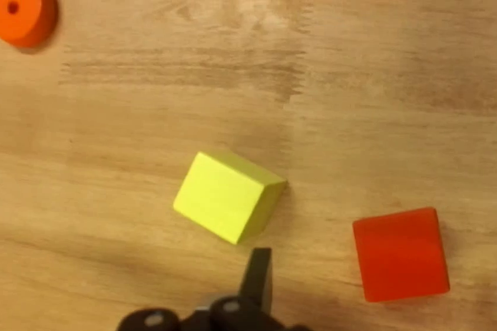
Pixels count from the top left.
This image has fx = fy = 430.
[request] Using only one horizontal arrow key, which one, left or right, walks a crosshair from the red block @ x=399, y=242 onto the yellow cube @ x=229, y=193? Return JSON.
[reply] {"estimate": "left"}
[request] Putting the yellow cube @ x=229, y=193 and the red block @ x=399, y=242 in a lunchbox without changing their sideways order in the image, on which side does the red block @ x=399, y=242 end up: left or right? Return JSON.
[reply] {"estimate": "right"}
